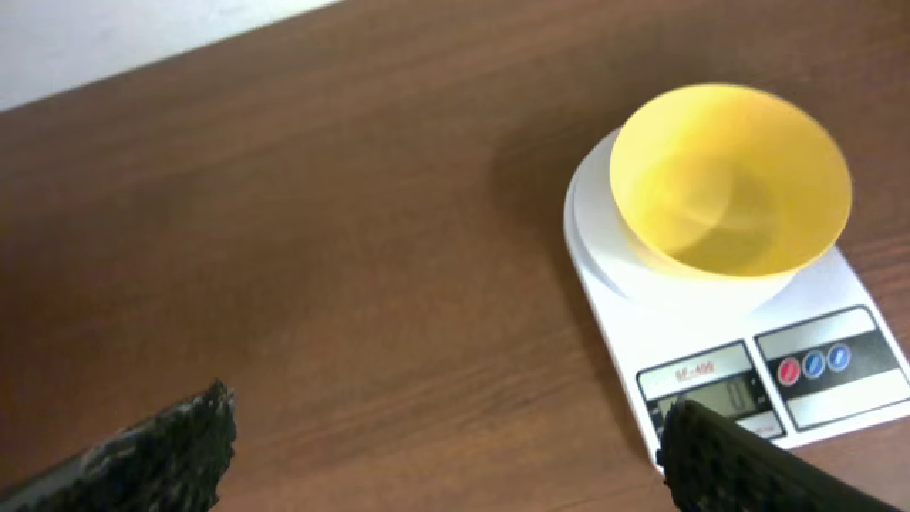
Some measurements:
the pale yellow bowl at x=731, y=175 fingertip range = 10.7 inches
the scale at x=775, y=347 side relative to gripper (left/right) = right
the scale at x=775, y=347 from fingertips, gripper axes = 7.4 inches right / 3.7 inches down / 5.8 inches forward
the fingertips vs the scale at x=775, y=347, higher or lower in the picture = lower
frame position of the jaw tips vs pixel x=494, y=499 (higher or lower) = higher
